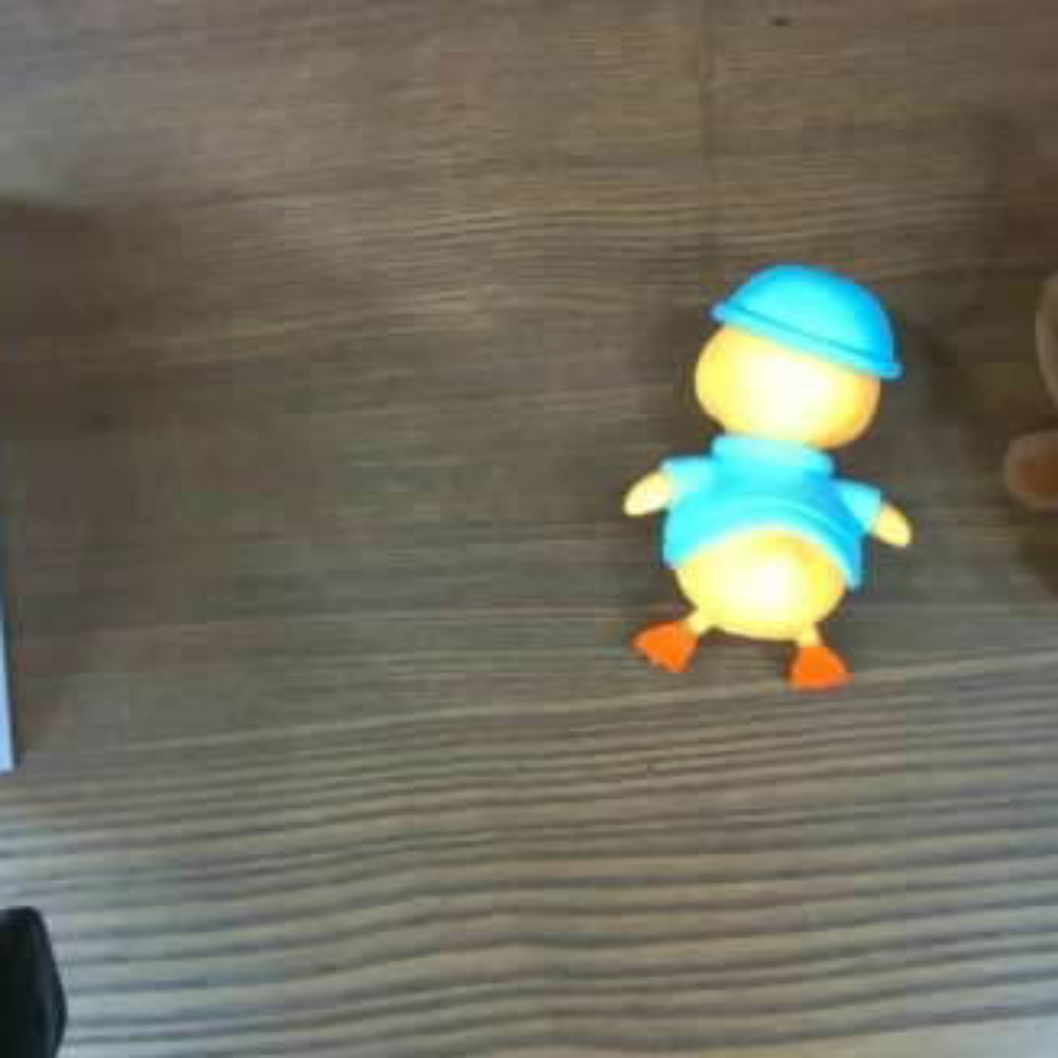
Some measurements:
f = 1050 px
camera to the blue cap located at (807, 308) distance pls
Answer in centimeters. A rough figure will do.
28 cm
